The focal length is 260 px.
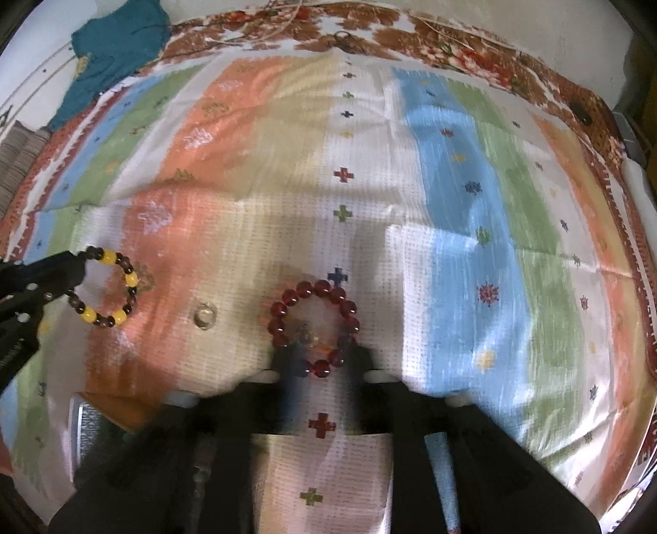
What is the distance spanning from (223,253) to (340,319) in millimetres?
117

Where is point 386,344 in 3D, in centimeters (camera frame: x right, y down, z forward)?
(4.3, 5.8, 18.4)

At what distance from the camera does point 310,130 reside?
281mm

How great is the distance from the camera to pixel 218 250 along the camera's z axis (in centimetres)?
22.0

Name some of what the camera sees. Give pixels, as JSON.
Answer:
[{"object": "red bead bracelet", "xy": [314, 328]}]

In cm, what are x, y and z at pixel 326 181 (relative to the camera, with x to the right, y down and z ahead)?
(-0.2, -8.5, 24.8)

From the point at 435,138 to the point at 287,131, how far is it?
7.49 inches

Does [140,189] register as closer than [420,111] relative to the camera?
Yes

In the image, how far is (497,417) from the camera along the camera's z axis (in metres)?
0.16

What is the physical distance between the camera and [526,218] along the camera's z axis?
0.25 m

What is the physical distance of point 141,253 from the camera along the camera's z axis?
0.21 metres

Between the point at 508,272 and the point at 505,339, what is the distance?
66 millimetres

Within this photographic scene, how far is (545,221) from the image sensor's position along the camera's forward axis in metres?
0.25

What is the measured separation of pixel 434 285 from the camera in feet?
0.69

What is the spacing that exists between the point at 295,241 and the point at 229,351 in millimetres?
107

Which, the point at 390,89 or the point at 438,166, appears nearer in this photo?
the point at 438,166

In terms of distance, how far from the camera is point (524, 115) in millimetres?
370

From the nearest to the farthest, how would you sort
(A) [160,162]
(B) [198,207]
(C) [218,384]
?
(C) [218,384], (B) [198,207], (A) [160,162]
